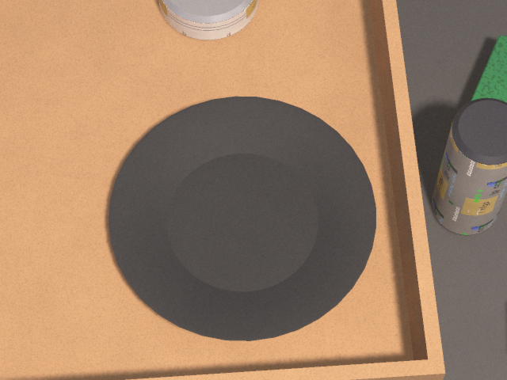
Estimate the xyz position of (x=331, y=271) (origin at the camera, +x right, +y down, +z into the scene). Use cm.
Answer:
(6.0, 6.3, 103.5)

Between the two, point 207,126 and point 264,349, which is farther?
point 207,126

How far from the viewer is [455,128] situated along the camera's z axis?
955mm

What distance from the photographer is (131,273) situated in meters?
1.031

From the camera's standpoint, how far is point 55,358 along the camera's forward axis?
1020mm

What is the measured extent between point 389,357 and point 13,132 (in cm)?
35.3

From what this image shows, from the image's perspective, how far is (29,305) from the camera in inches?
40.87

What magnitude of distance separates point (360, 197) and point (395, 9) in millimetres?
151

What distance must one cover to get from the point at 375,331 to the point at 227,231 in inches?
5.46

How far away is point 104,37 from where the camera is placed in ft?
3.737

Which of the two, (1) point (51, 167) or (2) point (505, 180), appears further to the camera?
(1) point (51, 167)

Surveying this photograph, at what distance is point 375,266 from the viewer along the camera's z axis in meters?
1.050

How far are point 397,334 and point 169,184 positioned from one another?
21.4 centimetres

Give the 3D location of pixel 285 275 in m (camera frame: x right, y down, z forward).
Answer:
(0.025, 0.065, 1.043)

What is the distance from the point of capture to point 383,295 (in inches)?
40.95

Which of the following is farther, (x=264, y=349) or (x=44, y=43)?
(x=44, y=43)

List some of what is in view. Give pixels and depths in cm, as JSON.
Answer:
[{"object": "can", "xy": [473, 169], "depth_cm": 95.8}]

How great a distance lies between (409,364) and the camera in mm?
942
